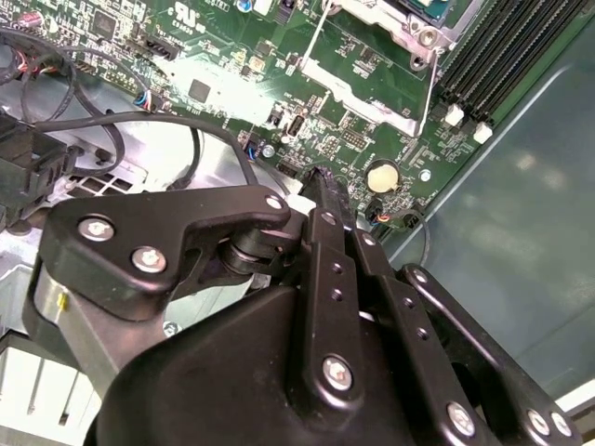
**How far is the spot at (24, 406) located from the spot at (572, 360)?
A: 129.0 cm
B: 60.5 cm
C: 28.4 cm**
B

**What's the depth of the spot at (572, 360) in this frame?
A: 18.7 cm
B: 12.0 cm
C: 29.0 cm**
B

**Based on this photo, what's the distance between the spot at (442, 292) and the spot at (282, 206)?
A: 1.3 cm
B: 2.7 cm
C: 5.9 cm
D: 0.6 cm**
C

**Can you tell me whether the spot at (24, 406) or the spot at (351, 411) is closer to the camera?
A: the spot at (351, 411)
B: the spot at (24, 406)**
A

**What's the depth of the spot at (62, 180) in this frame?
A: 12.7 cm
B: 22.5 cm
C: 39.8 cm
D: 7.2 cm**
B

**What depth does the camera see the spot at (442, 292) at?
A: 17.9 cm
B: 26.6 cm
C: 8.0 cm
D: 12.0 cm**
D

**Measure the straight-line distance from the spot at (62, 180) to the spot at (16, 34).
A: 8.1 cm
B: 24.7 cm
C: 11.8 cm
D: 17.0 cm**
A

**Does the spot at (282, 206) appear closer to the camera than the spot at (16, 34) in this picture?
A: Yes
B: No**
A

